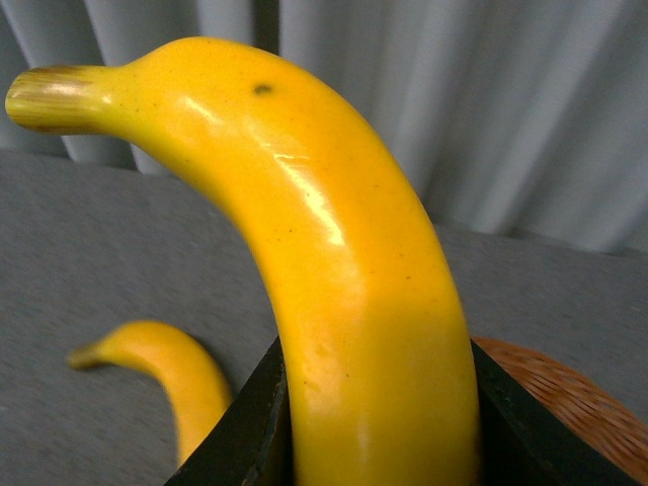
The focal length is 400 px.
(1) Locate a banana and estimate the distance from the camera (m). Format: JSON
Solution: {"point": [344, 274], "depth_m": 0.069}
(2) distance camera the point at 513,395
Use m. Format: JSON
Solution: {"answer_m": 0.074}
